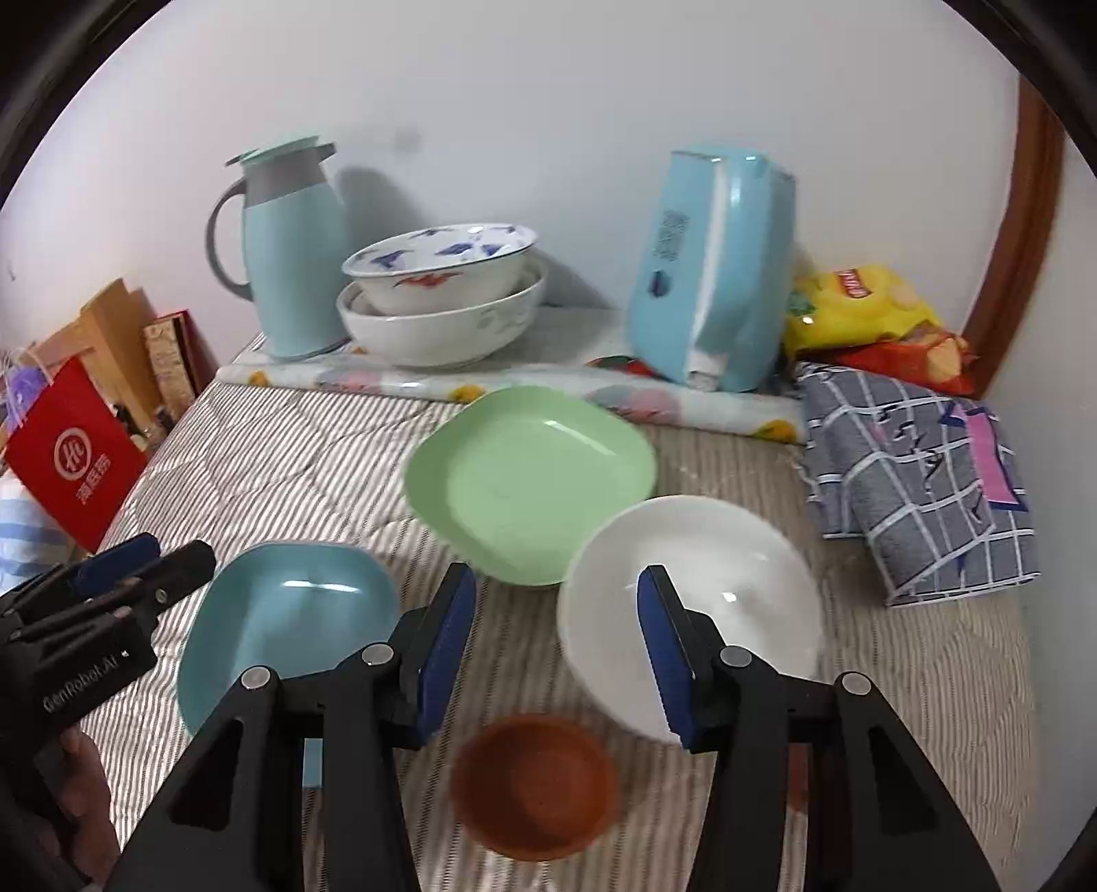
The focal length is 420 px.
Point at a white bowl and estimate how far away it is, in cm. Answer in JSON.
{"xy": [463, 264], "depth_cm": 27.8}
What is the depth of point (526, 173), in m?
0.36
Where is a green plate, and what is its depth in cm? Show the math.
Location: (531, 468)
Opposite edges: (454, 548), (598, 407)
Span in the image = √((598 − 454)² + (548 − 407)²) = 202 px
Physical span ≈ 13.7 cm
Depth = focal length × physical span / span in the image = 420 × 13.7 / 202 = 28.5 cm
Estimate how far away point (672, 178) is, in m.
0.27
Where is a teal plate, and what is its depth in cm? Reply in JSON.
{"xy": [291, 608], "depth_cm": 21.2}
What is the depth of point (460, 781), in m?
0.14
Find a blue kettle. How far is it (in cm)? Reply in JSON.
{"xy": [295, 224], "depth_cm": 30.0}
